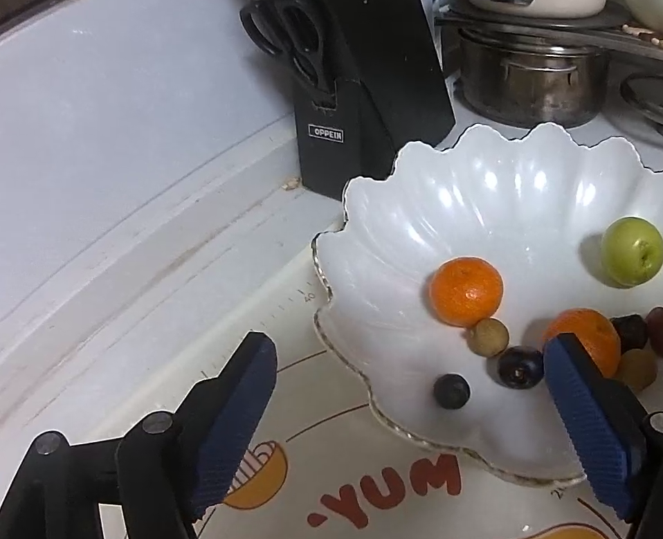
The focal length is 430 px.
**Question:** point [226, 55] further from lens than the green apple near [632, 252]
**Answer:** yes

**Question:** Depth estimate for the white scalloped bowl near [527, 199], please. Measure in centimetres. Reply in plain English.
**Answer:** Along the camera's viewing axis, the white scalloped bowl near [527, 199] is 31.7 cm out.

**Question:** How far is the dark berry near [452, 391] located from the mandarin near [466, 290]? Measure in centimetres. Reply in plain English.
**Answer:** The distance separating the dark berry near [452, 391] and the mandarin near [466, 290] is roughly 6.3 cm.

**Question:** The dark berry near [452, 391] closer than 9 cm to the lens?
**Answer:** no

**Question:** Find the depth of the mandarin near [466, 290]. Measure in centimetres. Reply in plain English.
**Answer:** From where the picture was taken, the mandarin near [466, 290] is about 24.8 cm away.

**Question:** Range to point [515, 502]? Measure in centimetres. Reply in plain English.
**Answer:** From where the picture was taken, point [515, 502] is about 18.8 cm away.

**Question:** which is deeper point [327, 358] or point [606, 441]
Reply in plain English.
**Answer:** Of point [327, 358] and point [606, 441], the more distant from the viewpoint is point [327, 358].

